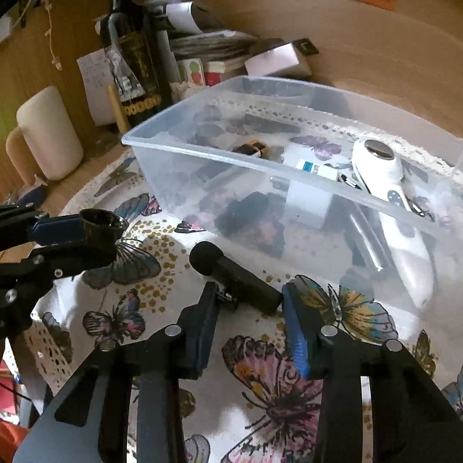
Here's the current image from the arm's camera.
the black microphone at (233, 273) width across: 1.7 cm.
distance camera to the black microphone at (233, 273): 12.1 cm.
